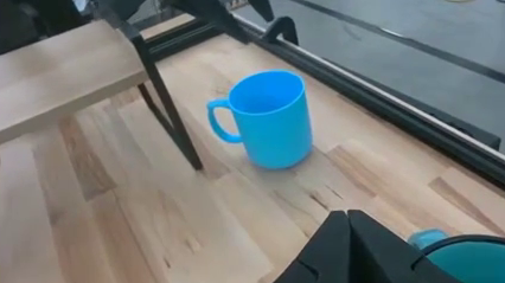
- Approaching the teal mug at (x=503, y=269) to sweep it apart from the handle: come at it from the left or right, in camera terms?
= left
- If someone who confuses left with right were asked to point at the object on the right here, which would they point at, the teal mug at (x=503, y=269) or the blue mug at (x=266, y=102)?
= the blue mug
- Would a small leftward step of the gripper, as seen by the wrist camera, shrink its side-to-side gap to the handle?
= yes
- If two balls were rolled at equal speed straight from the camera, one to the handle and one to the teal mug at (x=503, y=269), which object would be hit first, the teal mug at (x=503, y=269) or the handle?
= the teal mug
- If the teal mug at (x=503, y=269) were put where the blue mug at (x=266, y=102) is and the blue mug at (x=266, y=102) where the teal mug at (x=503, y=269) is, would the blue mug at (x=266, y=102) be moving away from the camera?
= no
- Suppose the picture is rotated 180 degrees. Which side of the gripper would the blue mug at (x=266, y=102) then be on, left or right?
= right
